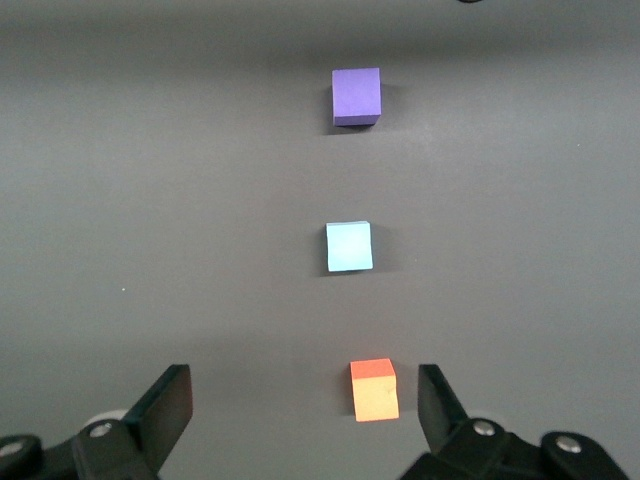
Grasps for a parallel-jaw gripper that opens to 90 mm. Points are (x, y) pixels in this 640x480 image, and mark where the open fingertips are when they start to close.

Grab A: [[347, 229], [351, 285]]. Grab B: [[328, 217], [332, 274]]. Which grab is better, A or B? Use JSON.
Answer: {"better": "B", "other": "finger_hits_object"}

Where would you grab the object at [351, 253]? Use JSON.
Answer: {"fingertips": [[320, 246], [375, 243]]}

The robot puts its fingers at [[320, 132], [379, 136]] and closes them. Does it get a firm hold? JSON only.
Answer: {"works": false, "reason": "slips"}

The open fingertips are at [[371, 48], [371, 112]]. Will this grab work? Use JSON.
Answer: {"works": false, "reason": "finger_hits_object"}

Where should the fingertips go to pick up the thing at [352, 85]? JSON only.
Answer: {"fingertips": [[325, 100], [384, 98]]}

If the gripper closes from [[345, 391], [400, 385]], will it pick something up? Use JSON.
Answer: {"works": true}

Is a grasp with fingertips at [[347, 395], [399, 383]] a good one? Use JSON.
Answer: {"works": true}

